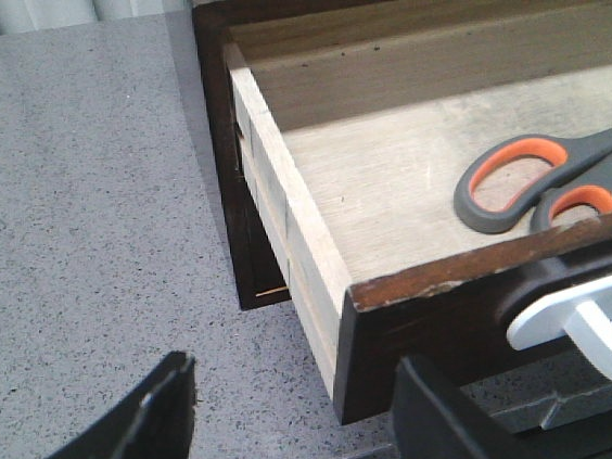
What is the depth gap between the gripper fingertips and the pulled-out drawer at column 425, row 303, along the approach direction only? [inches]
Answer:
1.4 in
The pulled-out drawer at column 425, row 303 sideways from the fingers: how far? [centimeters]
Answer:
right by 3.7 cm
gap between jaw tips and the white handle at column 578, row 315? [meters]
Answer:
0.103 m
